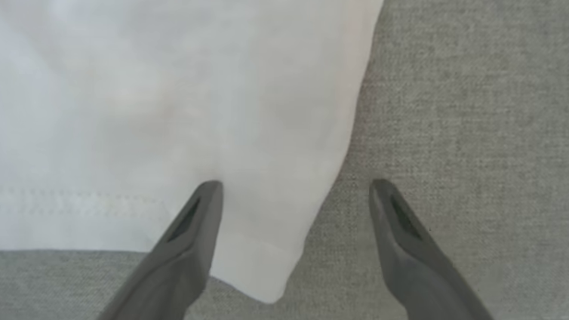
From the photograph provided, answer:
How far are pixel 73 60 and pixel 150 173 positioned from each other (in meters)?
0.035

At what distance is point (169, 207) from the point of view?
4.31 inches

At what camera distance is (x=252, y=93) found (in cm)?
9.6

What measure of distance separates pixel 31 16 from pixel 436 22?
10.1 centimetres

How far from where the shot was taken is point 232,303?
0.398 feet

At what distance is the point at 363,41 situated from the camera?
0.301 feet

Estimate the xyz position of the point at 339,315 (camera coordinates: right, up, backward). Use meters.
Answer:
(0.018, -0.050, -0.121)

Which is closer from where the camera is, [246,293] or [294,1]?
[294,1]

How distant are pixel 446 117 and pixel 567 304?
0.254 feet

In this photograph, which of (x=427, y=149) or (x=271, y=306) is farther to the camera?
(x=271, y=306)

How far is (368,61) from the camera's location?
0.094m

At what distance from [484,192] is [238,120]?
7.1 centimetres

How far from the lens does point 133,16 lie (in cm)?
9.1

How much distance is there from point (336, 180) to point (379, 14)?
0.148 ft

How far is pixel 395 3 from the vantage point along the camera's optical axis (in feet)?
0.300

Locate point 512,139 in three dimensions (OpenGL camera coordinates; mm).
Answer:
(61, 6, -96)

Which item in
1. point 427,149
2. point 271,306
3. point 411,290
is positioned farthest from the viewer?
point 271,306

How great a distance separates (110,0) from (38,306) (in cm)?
10.4

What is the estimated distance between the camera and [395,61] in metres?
0.093

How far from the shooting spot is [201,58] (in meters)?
0.094

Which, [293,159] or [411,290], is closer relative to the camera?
[411,290]

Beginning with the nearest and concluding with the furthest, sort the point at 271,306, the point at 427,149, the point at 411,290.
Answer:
the point at 411,290 → the point at 427,149 → the point at 271,306

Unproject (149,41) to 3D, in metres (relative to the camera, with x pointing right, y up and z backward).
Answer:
(-0.033, 0.029, -0.093)
